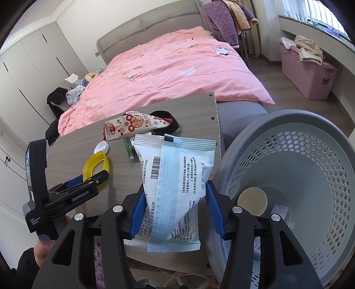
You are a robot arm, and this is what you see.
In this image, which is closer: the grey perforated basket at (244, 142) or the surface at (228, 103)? The grey perforated basket at (244, 142)
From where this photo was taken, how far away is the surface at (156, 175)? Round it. Approx. 10 centimetres
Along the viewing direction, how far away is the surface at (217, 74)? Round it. Approx. 46 centimetres
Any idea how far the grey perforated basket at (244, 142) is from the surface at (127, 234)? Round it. Approx. 14 centimetres
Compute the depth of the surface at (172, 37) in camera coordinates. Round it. Approx. 134 centimetres
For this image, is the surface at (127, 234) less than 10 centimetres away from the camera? Yes
